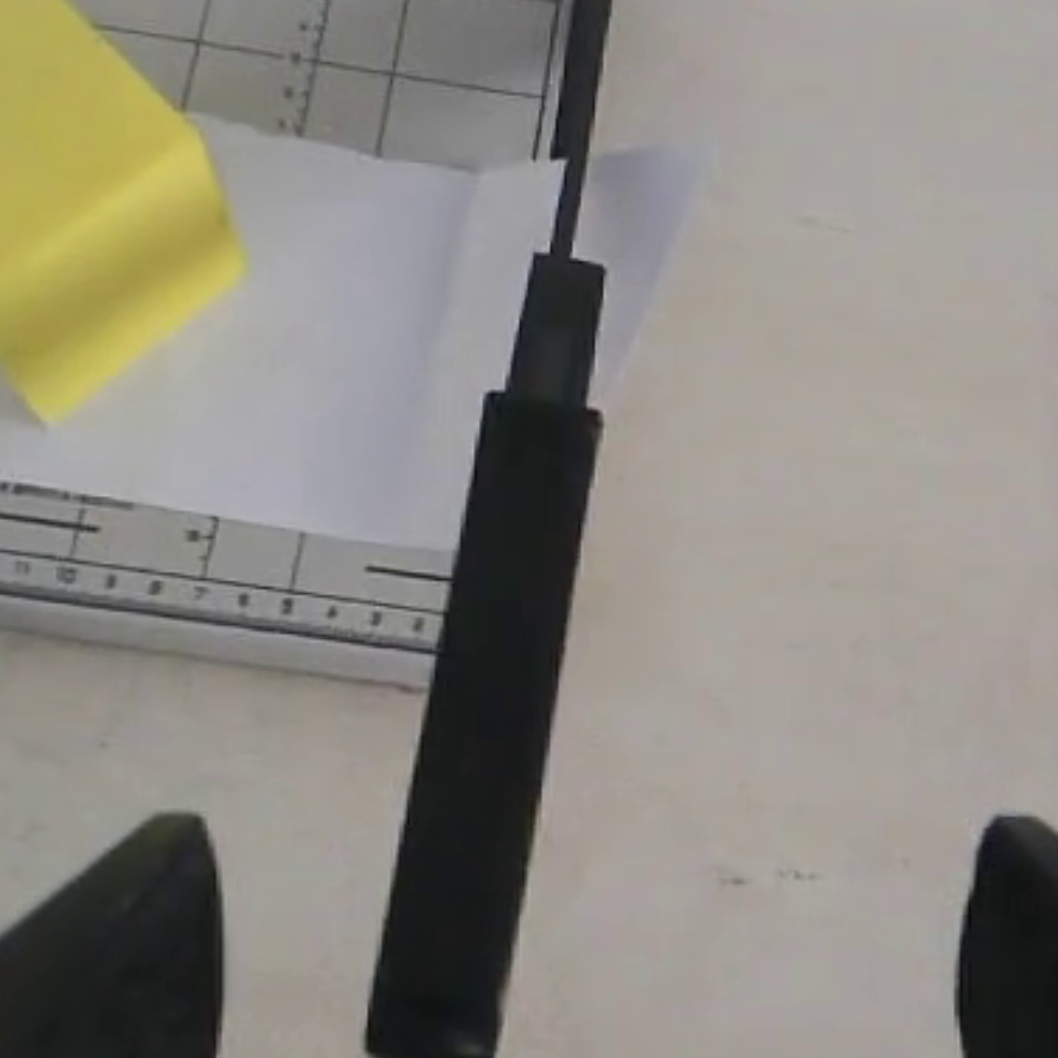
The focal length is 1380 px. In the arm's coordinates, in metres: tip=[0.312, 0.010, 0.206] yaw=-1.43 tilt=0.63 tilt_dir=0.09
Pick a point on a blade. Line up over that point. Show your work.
Blade: at (486, 767)
Spot straight below the gripper: (543, 932)
Gap right in the image ≈ -0.011 m
Gap up in the image ≈ 0.021 m
Image right, in the arm's axes = (cos(yaw), sin(yaw)) = (cos(-1.43), sin(-1.43)) = (0.140, -0.990)
Image up, in the arm's axes = (-sin(yaw), cos(yaw)) = (0.990, 0.140)
Move = gap right × image right + gap up × image up = -0.011 × (0.140, -0.990) + 0.021 × (0.990, 0.140) = (0.019, 0.014) m
New position = tip + move = (0.312, 0.010) + (0.019, 0.014) = (0.331, 0.024) m
Distance to move = √(0.019² + 0.014²) = 0.024 m
Lined up before moving (within 0.02 m)? 0.024 ≥ 0.02, so no
